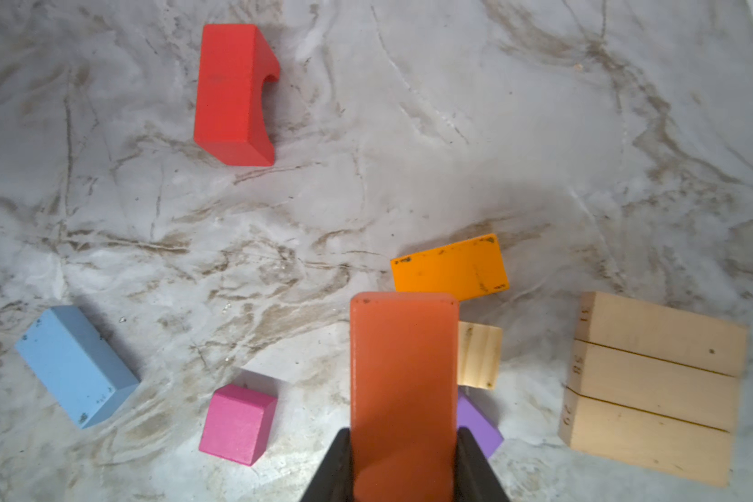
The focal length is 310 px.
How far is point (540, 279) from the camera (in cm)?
17.2
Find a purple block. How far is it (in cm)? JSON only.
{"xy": [481, 428], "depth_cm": 15.3}
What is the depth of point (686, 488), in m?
0.161
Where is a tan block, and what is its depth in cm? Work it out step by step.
Pixel: (675, 335)
Edges: (656, 357), (668, 308)
Size in pixels = √((668 − 656)² + (357 − 308)²) = 50 px
Physical size ≈ 2.4 cm
Distance = focal length × physical size ÷ size in pixels = 310 × 2.4 ÷ 50 = 14.9 cm
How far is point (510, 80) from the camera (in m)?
0.182
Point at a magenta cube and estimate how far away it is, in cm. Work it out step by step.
Pixel: (239, 416)
Edges: (206, 416), (269, 432)
Size in pixels = √((269 − 206)² + (432 − 416)²) = 65 px
Physical size ≈ 3.3 cm
Distance = focal length × physical size ÷ size in pixels = 310 × 3.3 ÷ 65 = 15.7 cm
